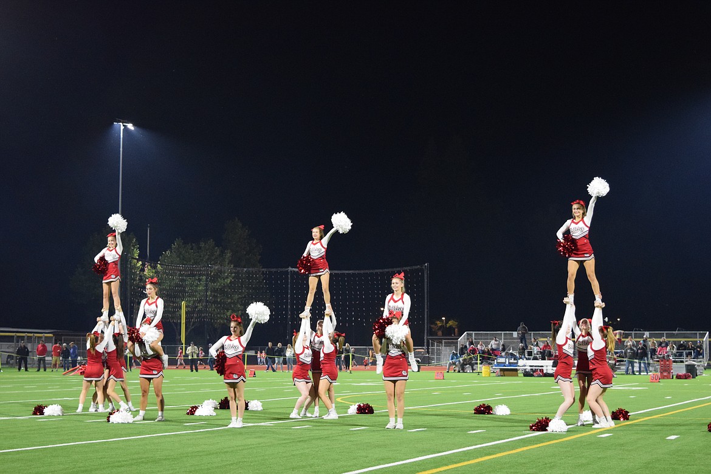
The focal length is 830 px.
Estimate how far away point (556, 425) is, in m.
11.852
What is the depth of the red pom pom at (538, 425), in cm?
1217.2
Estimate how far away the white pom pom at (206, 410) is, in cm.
1463.3
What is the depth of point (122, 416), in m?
13.094
